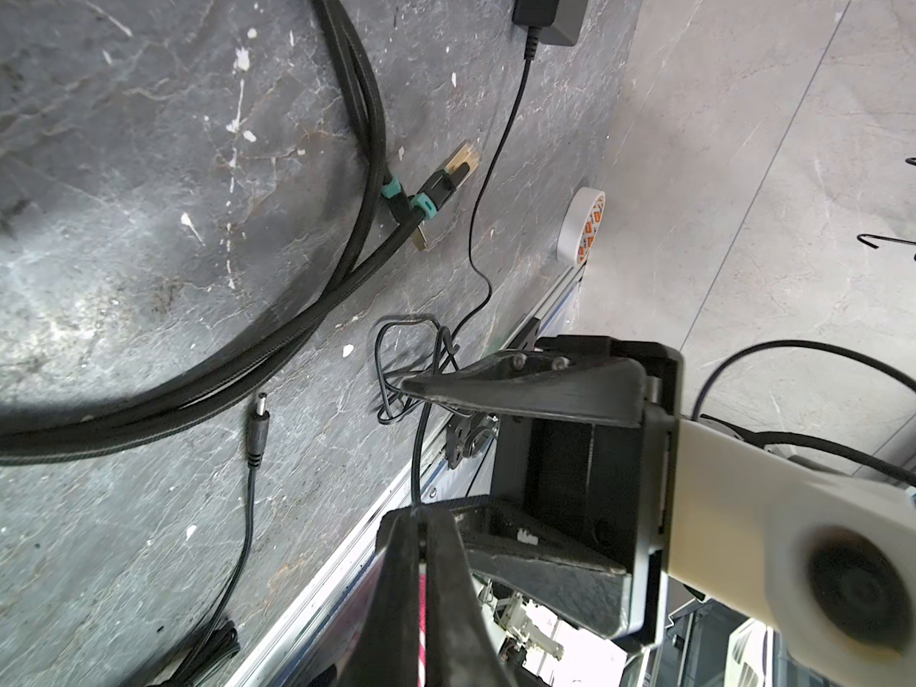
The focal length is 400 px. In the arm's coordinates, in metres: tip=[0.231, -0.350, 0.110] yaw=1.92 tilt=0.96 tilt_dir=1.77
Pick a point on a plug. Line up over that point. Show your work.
Plug: pixel (539, 8)
Where the gripper would land: (189, 368)
Offset right in the image: about 0.220 m
Offset up in the image: about 0.102 m
Image right, in the arm's axes = (cos(yaw), sin(yaw)) = (cos(1.92), sin(1.92)) = (-0.342, 0.940)
Image up, in the arm's axes = (-sin(yaw), cos(yaw)) = (-0.940, -0.342)
Move = offset right * image right + offset up * image up = 0.220 * (-0.342, 0.940) + 0.102 * (-0.940, -0.342) = (-0.171, 0.172) m
New position = tip + move = (0.231, -0.350) + (-0.171, 0.172) = (0.060, -0.178) m
Length of the move = sqrt((-0.171)^2 + 0.172^2) = 0.243 m
Lined up to begin with (within 0.02 m)? 0.243 >= 0.02, so no
